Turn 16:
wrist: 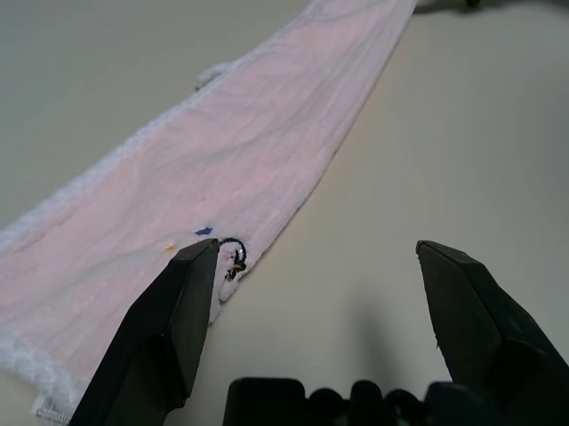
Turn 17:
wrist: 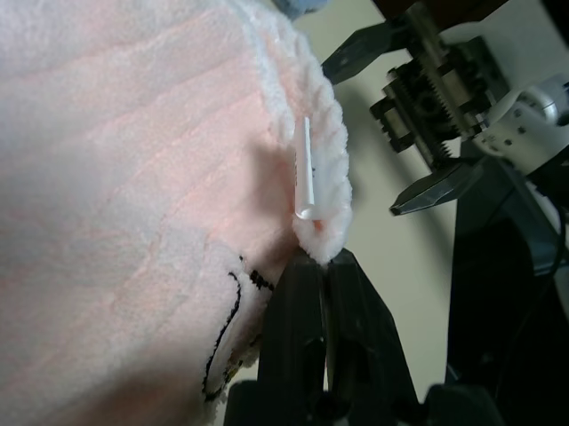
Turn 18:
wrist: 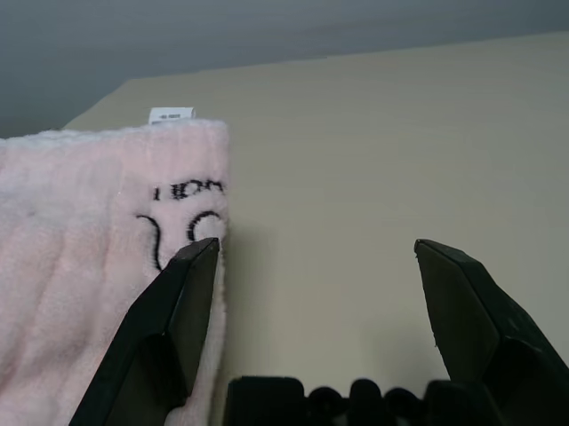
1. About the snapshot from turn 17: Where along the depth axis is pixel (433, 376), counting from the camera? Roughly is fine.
235 mm
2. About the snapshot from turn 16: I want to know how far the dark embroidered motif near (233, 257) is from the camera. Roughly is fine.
174 mm
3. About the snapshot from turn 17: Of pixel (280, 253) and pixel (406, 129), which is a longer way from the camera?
pixel (406, 129)
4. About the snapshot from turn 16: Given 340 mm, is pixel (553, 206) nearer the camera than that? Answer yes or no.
yes
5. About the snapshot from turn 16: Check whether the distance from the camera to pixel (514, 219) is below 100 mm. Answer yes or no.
no
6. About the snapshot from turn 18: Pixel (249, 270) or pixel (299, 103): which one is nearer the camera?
pixel (249, 270)
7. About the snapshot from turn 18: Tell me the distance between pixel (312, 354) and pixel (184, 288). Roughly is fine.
96 mm
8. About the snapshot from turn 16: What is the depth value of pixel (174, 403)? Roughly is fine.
85 mm
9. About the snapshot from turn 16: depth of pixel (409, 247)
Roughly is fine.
180 mm
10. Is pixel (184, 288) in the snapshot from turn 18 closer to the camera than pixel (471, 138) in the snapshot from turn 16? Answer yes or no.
yes
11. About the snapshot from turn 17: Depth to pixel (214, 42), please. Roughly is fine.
106 mm
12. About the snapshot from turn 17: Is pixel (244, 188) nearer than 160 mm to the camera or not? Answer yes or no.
yes
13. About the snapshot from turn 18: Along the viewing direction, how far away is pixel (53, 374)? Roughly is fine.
123 mm
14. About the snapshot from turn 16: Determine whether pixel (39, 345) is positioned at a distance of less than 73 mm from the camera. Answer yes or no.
no
